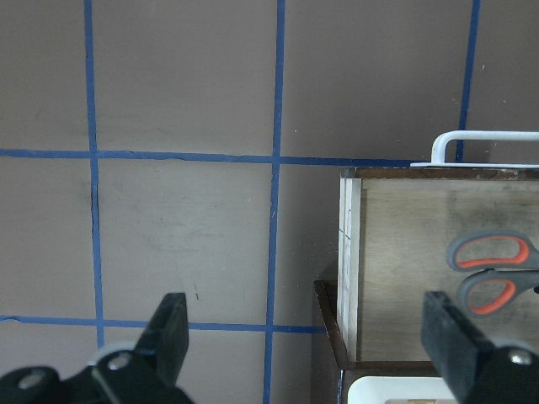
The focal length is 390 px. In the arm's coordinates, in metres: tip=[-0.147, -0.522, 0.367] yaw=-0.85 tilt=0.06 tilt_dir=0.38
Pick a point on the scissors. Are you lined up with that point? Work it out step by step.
Scissors: pixel (492, 268)
Spot straight below the gripper: (286, 188)
Gap right in the picture ≈ 0.211 m
Gap up in the picture ≈ -0.074 m
Picture right, in the arm's axes = (cos(yaw), sin(yaw)) = (cos(-0.85), sin(-0.85)) = (0.660, -0.751)
Picture up, in the arm's axes = (-sin(yaw), cos(yaw)) = (0.751, 0.660)
Move = gap right × picture right + gap up × picture up = 0.211 × (0.660, -0.751) + (-0.074) × (0.751, 0.660) = (0.084, -0.207) m
Target = tip + move = (-0.147, -0.522) + (0.084, -0.207) = (-0.063, -0.729) m
Distance to move = √(0.084² + (-0.207)²) = 0.223 m
Lined up (within 0.02 m)? 0.223 ≥ 0.02, so no
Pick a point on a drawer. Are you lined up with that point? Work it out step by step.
Drawer: pixel (349, 268)
Spot straight below the gripper: (286, 188)
Gap right in the picture ≈ 0.057 m
Gap up in the picture ≈ -0.061 m
Picture right, in the arm's axes = (cos(yaw), sin(yaw)) = (cos(-0.85), sin(-0.85)) = (0.660, -0.751)
Picture up, in the arm's axes = (-sin(yaw), cos(yaw)) = (0.751, 0.660)
Move = gap right × picture right + gap up × picture up = 0.057 × (0.660, -0.751) + (-0.061) × (0.751, 0.660) = (-0.008, -0.083) m
Target = tip + move = (-0.147, -0.522) + (-0.008, -0.083) = (-0.155, -0.605) m
Distance to move = √((-0.008)² + (-0.083)²) = 0.083 m
Lined up (within 0.02 m)? 0.083 ≥ 0.02, so no
